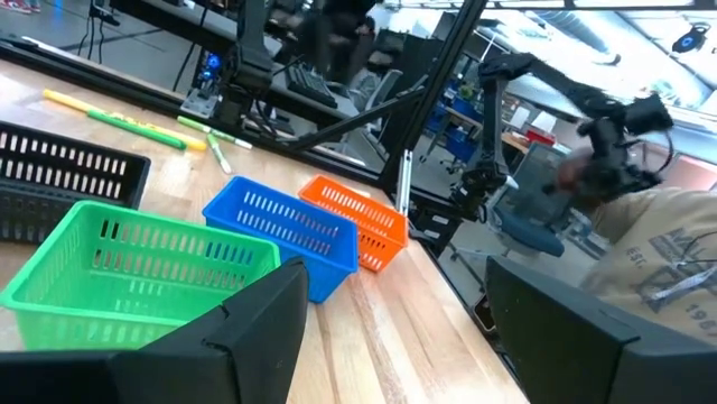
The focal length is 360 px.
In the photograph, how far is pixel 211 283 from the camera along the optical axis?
1.025 feet

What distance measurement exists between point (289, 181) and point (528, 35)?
398.0 centimetres

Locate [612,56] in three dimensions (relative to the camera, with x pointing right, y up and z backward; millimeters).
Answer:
(2461, 1455, -3521)

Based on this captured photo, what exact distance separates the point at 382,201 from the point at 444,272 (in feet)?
0.822

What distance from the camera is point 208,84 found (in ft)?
2.478

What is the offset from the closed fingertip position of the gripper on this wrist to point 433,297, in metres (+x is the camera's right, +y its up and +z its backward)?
(0.085, -0.104, -0.374)

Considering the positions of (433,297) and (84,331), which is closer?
(84,331)

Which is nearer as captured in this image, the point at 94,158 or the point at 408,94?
the point at 94,158

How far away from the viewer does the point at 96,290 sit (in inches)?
10.65

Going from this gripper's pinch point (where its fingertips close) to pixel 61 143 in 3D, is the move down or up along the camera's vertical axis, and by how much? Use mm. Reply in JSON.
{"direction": "up", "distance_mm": 77}

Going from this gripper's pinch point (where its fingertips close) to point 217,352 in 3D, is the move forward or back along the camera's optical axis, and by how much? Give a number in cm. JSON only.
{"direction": "back", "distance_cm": 5.3}

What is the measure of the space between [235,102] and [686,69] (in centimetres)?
424.5

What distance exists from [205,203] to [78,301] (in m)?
0.209

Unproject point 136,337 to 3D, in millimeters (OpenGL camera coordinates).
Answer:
(-133, -78, -211)

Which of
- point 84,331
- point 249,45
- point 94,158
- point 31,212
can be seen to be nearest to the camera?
point 84,331

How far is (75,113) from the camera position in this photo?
0.524m

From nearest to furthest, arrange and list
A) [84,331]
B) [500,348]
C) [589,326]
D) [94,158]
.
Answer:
[589,326], [84,331], [94,158], [500,348]

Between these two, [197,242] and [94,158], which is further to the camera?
[94,158]

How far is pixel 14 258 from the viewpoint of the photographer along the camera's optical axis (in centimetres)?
26.8

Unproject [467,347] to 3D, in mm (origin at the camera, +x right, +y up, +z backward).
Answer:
(122, -163, -415)

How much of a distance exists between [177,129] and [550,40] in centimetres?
410.5

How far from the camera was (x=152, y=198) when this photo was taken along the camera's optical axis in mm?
418

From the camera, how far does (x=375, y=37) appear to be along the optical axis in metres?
0.465

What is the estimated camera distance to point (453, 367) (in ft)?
1.217

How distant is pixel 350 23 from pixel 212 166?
11.66 inches

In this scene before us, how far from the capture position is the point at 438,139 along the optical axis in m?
3.576

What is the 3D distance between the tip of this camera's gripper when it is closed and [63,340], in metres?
0.210
